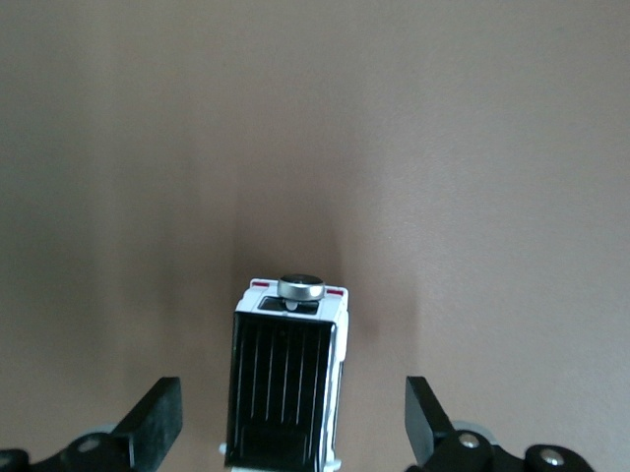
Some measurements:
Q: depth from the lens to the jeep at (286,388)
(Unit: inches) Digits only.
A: 6.0
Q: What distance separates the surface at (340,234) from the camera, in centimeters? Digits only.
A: 20.0
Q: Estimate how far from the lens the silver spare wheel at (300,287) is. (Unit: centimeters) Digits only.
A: 16.0
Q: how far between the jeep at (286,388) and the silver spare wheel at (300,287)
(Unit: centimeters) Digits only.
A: 4.1
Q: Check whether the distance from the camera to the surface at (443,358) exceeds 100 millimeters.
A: Yes
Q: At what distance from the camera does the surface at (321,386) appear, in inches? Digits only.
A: 6.0
